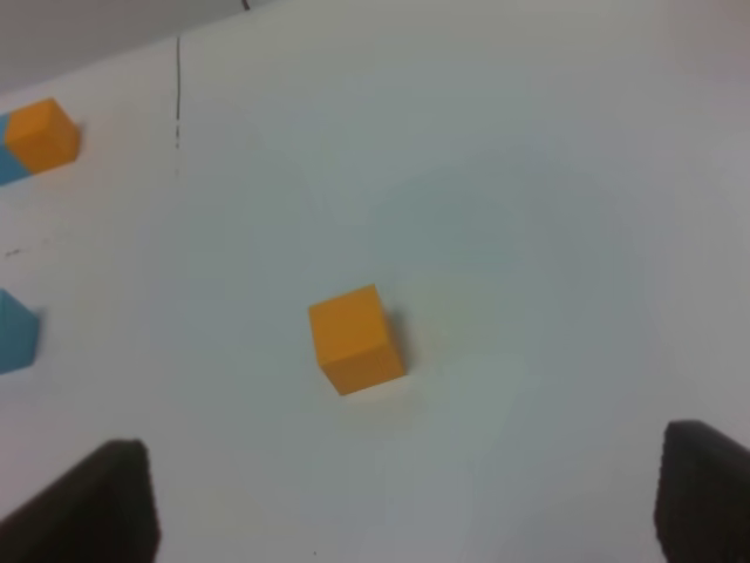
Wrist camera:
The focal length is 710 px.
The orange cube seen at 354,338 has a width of 41 mm.
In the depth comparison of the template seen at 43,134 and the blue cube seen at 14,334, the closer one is the blue cube.
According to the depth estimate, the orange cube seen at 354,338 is 380 mm from the camera.
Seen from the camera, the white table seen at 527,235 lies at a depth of 453 mm.
